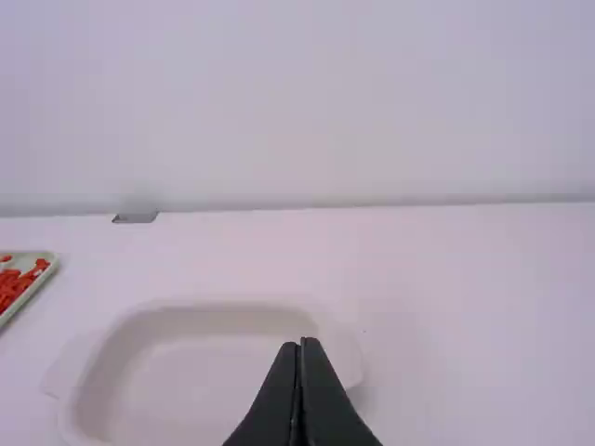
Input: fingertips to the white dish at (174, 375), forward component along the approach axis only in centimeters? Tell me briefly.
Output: Estimated 15.4 centimetres.
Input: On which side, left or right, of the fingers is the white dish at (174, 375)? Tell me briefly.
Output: Left, no doubt.
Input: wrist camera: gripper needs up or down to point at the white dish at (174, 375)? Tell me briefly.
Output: Down, toward the white dish at (174, 375).
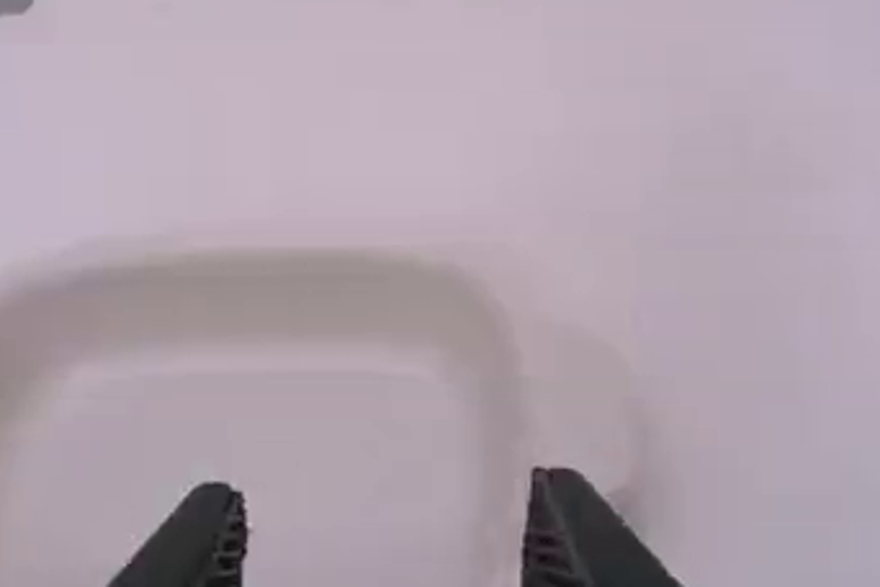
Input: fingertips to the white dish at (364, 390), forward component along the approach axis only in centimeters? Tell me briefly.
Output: Estimated 19.7 centimetres.
